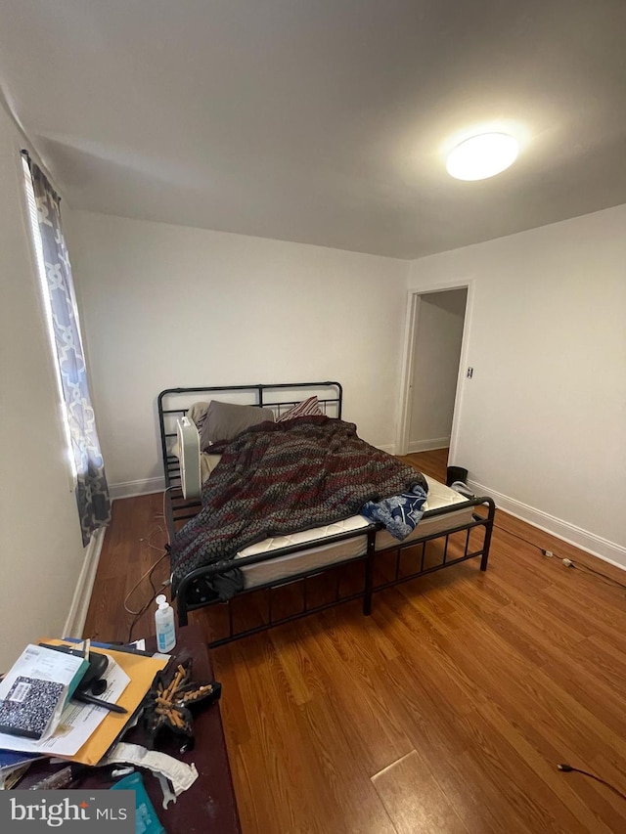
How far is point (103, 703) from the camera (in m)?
0.762
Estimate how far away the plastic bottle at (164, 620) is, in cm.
100.6
